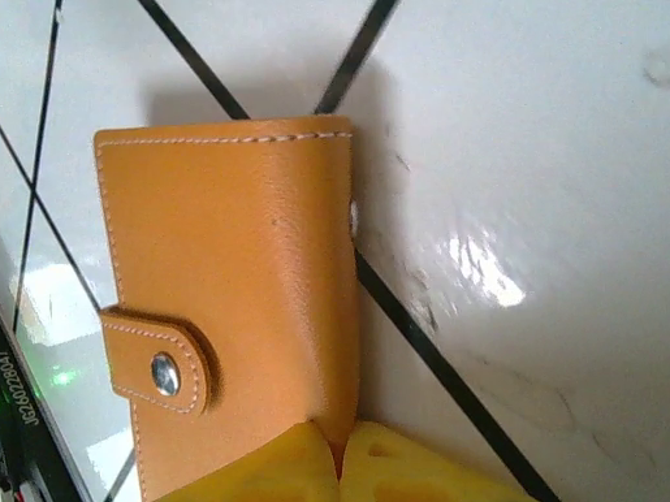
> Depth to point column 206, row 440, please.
11.5 cm
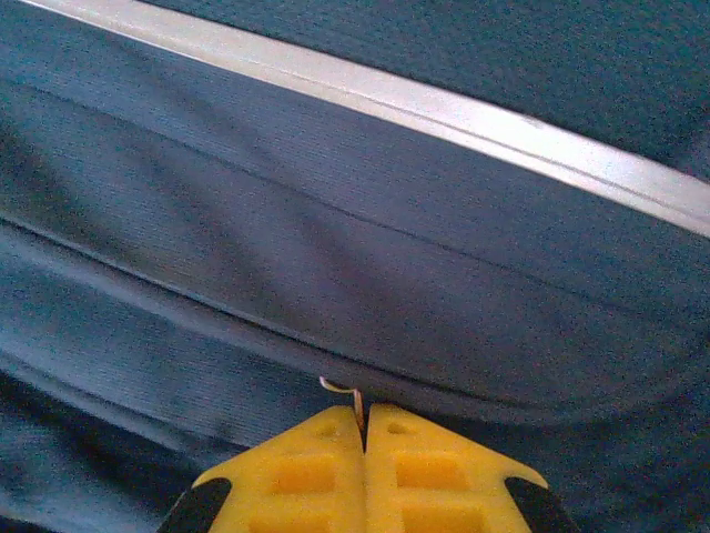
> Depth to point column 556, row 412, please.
9.4 cm
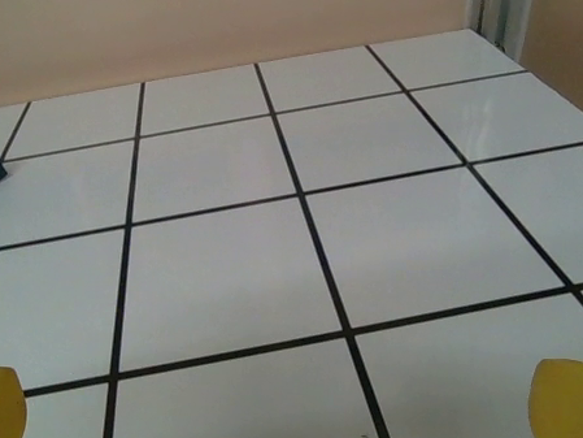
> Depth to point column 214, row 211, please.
29.3 cm
